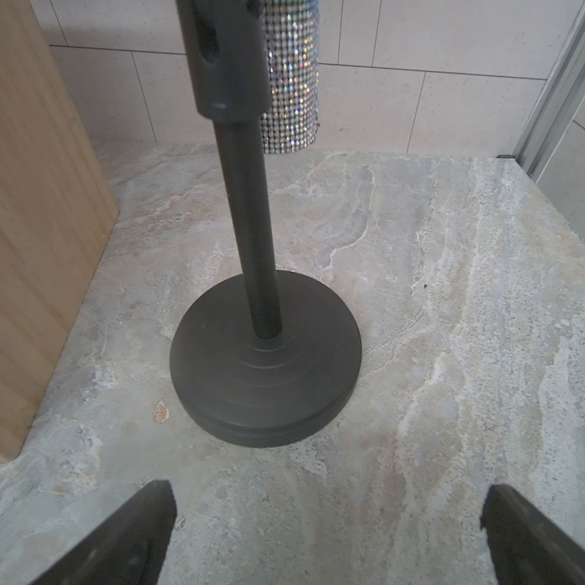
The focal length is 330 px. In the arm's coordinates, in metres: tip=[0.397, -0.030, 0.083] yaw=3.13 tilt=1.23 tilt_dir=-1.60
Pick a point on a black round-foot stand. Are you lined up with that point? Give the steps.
Black round-foot stand: at (264, 354)
Going straight down, the gripper lands at: (320, 551)
Gap right in the picture ~ -0.035 m
Gap up in the picture ~ 0.081 m
Picture right, in the arm's axes = (cos(yaw), sin(yaw)) = (cos(3.13), sin(3.13)) = (-1.000, 0.012)
Picture up, in the arm's axes = (-sin(yaw), cos(yaw)) = (-0.012, -1.000)
Move = gap right * picture right + gap up * picture up = -0.035 * (-1.000, 0.012) + 0.081 * (-0.012, -1.000) = (0.034, -0.081) m
Target = tip + move = (0.397, -0.030) + (0.034, -0.081) = (0.431, -0.111) m
Distance to move = sqrt(0.034**2 + (-0.081)**2) = 0.088 m
Lined up (within 0.02 m)? 0.088 >= 0.02, so no
